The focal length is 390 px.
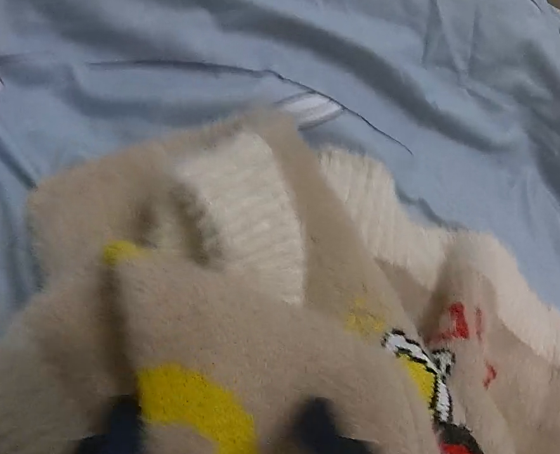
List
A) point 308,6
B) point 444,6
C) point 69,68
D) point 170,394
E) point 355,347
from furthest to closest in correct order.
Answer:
point 444,6
point 308,6
point 69,68
point 355,347
point 170,394

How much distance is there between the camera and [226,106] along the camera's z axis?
0.513 feet

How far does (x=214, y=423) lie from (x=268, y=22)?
0.590 feet

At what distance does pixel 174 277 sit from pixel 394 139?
0.434ft

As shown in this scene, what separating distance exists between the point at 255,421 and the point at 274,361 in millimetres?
15

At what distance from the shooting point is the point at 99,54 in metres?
0.152

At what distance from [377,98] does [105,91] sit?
0.127m

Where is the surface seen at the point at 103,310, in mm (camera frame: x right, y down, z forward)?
(-43, 20, 87)

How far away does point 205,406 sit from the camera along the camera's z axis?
0.080 meters

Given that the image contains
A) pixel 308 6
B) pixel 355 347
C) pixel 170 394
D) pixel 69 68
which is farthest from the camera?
pixel 308 6

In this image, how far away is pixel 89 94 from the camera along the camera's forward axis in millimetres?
143

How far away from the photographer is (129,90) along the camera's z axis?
0.148m

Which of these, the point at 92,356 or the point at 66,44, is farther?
the point at 66,44

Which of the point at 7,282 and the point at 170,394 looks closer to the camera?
the point at 170,394

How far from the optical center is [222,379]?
84mm

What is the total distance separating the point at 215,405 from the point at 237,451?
0.48 inches

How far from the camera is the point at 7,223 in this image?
0.376 feet

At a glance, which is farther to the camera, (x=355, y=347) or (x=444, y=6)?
(x=444, y=6)

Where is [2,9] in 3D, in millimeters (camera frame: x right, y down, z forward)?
(-129, -120, 138)

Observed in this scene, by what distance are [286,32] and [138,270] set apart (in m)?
0.150

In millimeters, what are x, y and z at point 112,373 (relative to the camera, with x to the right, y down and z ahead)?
(-40, 35, 83)

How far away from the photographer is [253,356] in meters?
0.089

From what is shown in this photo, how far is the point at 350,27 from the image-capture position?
0.191m
